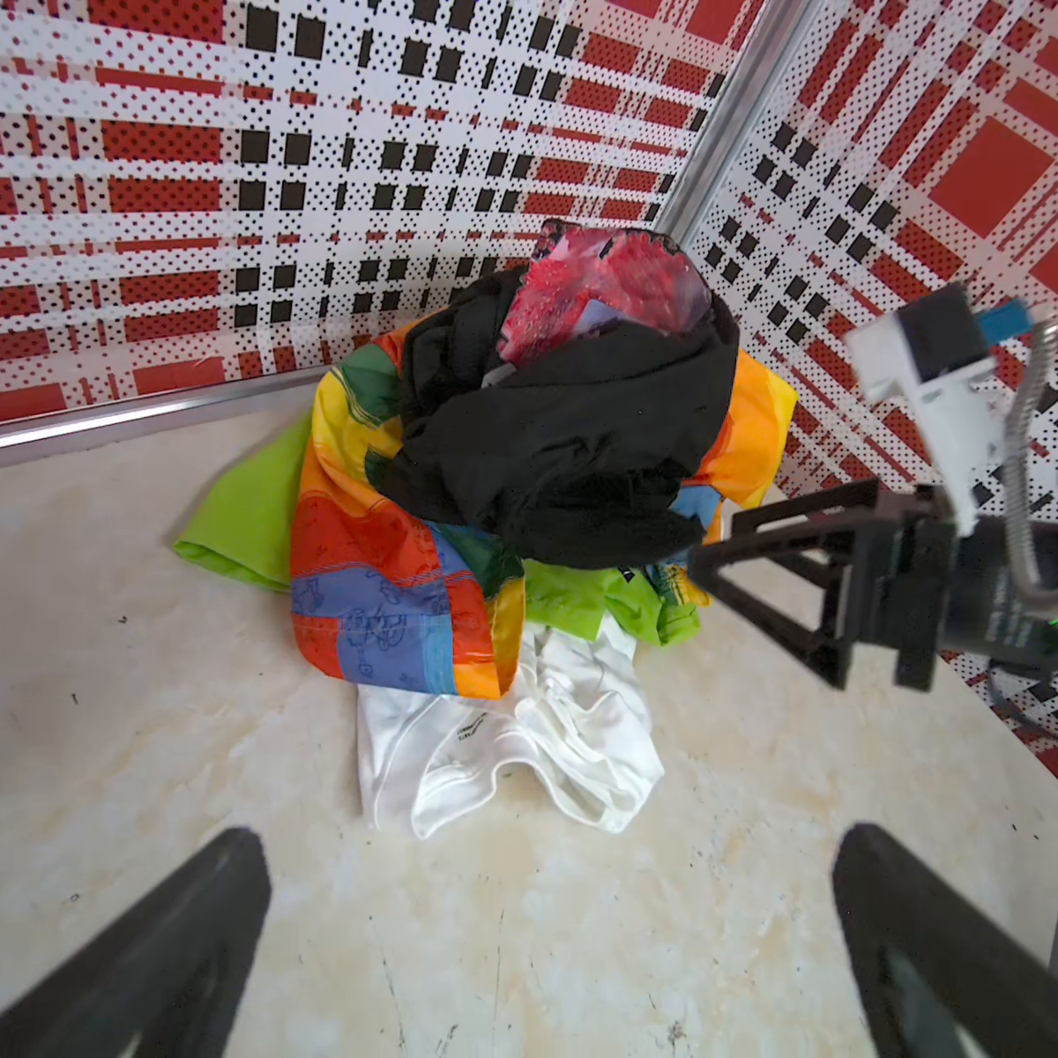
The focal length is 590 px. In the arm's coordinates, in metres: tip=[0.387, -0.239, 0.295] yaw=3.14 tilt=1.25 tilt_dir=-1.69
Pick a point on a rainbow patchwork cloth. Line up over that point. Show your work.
Rainbow patchwork cloth: at (406, 589)
Going straight down, the gripper lands at: (348, 1047)
Gap right in the picture ~ -0.015 m, after correcting for the viewing angle (in raw pixels, the point is right of the landing spot)
Gap up in the picture ~ 0.196 m
Picture right, in the arm's axes = (cos(yaw), sin(yaw)) = (cos(3.14), sin(3.14)) = (-1.000, 0.002)
Picture up, in the arm's axes = (-sin(yaw), cos(yaw)) = (-0.002, -1.000)
Move = gap right * picture right + gap up * picture up = -0.015 * (-1.000, 0.002) + 0.196 * (-0.002, -1.000) = (0.015, -0.196) m
Target = tip + move = (0.387, -0.239) + (0.015, -0.196) = (0.402, -0.435) m
Distance to move = sqrt(0.015**2 + (-0.196)**2) = 0.197 m
Lined up before the move (within 0.02 m)? 0.197 >= 0.02, so no
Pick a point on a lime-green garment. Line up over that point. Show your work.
Lime-green garment: at (234, 538)
Going straight down, the gripper lands at: (348, 1047)
Gap right in the picture ~ -0.128 m
Gap up in the picture ~ 0.242 m
Picture right, in the arm's axes = (cos(yaw), sin(yaw)) = (cos(3.14), sin(3.14)) = (-1.000, 0.002)
Picture up, in the arm's axes = (-sin(yaw), cos(yaw)) = (-0.002, -1.000)
Move = gap right * picture right + gap up * picture up = -0.128 * (-1.000, 0.002) + 0.242 * (-0.002, -1.000) = (0.128, -0.242) m
Target = tip + move = (0.387, -0.239) + (0.128, -0.242) = (0.515, -0.481) m
Distance to move = sqrt(0.128**2 + (-0.242)**2) = 0.274 m
Lined up before the move (within 0.02 m)? 0.274 >= 0.02, so no
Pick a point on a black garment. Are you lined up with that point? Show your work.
Black garment: at (558, 457)
Going straight down, the gripper lands at: (348, 1047)
Gap right in the picture ~ 0.055 m
Gap up in the picture ~ 0.246 m
Picture right, in the arm's axes = (cos(yaw), sin(yaw)) = (cos(3.14), sin(3.14)) = (-1.000, 0.002)
Picture up, in the arm's axes = (-sin(yaw), cos(yaw)) = (-0.002, -1.000)
Move = gap right * picture right + gap up * picture up = 0.055 * (-1.000, 0.002) + 0.246 * (-0.002, -1.000) = (-0.055, -0.246) m
Target = tip + move = (0.387, -0.239) + (-0.055, -0.246) = (0.332, -0.485) m
Distance to move = sqrt((-0.055)**2 + (-0.246)**2) = 0.252 m
Lined up (within 0.02 m)? 0.252 >= 0.02, so no
